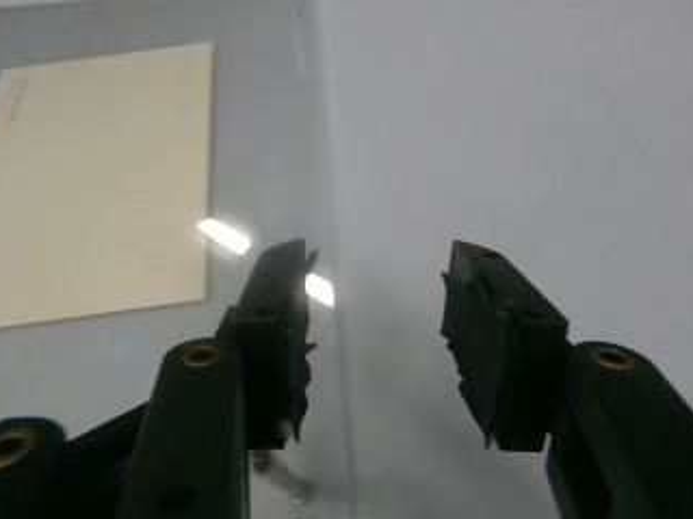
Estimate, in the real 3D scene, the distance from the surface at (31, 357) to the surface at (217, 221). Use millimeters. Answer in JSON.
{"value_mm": 93}

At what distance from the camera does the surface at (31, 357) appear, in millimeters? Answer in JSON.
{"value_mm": 182}

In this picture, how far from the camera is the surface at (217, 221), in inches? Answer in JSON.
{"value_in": 8.5}

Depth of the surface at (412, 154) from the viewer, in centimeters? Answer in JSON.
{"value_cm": 23.5}

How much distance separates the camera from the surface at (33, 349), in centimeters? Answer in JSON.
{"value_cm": 18.3}

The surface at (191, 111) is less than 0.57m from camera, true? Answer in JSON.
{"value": true}

